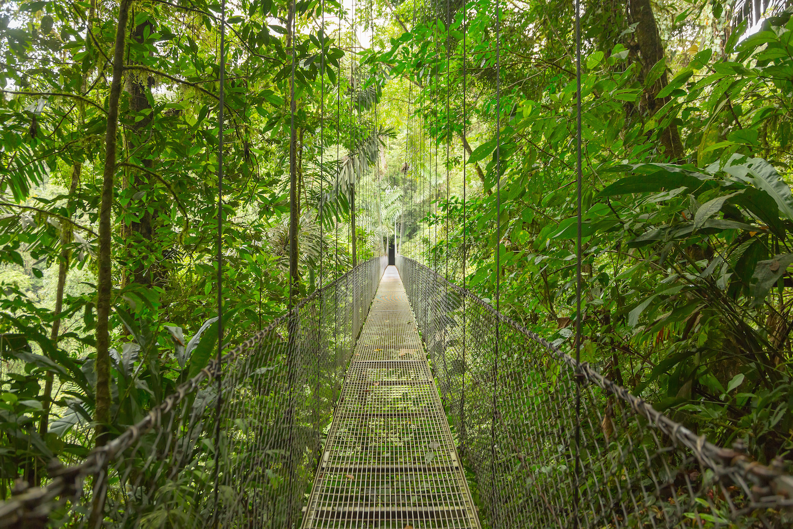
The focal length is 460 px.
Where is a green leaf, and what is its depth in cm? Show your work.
Location: (656, 181)
Edges: (597, 193), (709, 176)
Size in pixels = sqrt((709 - 597)^2 + (193 - 176)^2) = 113 px
Real size ≈ 71.2 cm
Distance = focal length * real size / size in pixels = 460 * 71.2 / 113 = 289.8 cm
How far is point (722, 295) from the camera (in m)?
3.155
